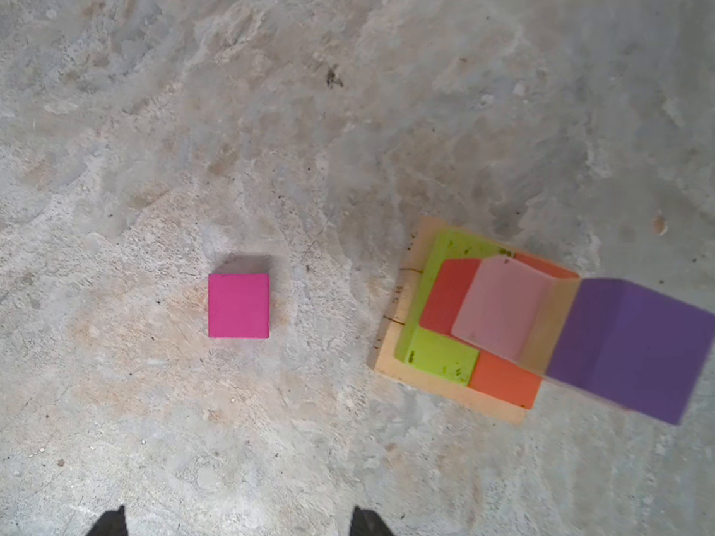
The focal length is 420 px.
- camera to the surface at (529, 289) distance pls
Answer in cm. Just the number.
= 16.5
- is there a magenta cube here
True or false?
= True
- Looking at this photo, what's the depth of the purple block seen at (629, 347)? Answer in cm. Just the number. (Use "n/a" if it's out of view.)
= 13.7
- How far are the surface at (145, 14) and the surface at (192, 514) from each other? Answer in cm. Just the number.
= 24.7
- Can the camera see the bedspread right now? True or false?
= False
